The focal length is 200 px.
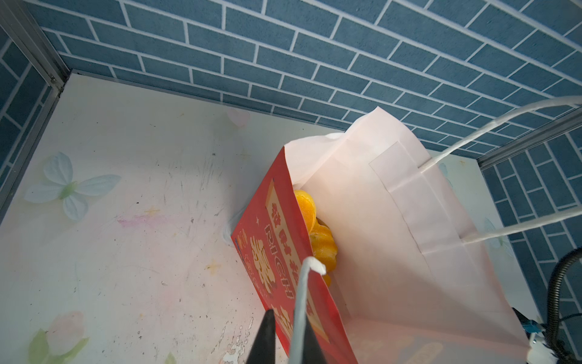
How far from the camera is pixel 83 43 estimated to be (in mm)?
364

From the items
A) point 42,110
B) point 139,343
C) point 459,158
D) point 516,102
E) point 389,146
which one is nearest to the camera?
point 389,146

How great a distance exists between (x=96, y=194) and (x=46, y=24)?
0.276 metres

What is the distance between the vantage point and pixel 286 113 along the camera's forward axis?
1.669 feet

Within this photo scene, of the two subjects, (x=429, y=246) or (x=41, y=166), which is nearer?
(x=429, y=246)

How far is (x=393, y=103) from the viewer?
49.2cm

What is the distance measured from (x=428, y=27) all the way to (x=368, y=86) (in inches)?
4.86

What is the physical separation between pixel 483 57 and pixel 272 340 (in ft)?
1.941

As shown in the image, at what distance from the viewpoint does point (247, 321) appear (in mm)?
336

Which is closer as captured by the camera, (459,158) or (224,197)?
(224,197)

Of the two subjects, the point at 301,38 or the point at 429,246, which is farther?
the point at 301,38

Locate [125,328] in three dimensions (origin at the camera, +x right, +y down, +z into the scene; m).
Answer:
(-0.224, 0.171, 0.289)

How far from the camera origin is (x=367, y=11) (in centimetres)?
32.3

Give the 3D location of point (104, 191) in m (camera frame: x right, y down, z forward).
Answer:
(-0.299, -0.011, 0.341)

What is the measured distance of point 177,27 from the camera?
34.2cm

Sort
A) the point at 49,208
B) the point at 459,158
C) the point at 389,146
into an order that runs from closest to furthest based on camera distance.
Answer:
the point at 389,146 → the point at 49,208 → the point at 459,158

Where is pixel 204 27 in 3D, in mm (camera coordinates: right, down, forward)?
(-132, -267, 342)

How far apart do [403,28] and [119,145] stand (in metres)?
0.536

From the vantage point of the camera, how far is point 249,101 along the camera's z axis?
0.474 metres

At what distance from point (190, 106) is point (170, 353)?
42.5 centimetres

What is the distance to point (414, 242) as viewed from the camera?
0.192 m

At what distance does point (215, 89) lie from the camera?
445 millimetres

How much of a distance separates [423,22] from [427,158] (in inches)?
12.57
